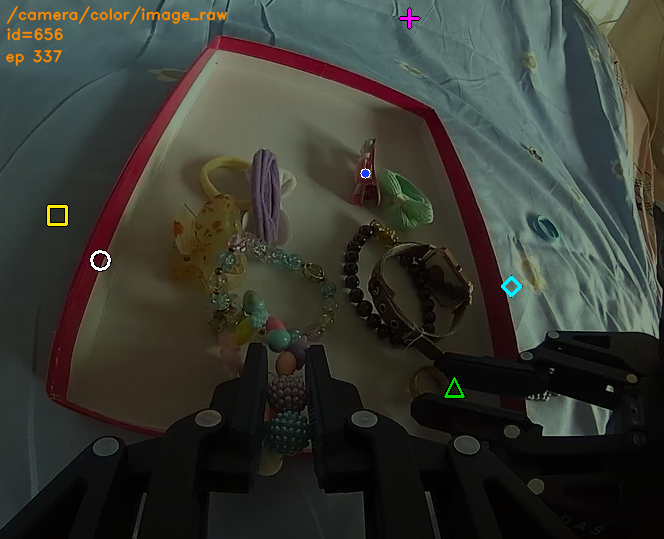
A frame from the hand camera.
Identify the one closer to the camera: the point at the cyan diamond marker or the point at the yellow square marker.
The point at the yellow square marker.
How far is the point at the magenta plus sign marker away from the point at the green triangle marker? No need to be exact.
51 cm.
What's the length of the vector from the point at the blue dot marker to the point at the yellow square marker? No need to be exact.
18 cm.
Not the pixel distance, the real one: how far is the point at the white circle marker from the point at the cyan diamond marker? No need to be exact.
26 cm.
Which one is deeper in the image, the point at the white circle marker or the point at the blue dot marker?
The point at the blue dot marker.
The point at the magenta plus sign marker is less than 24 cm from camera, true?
No.
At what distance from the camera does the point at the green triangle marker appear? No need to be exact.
16 cm.
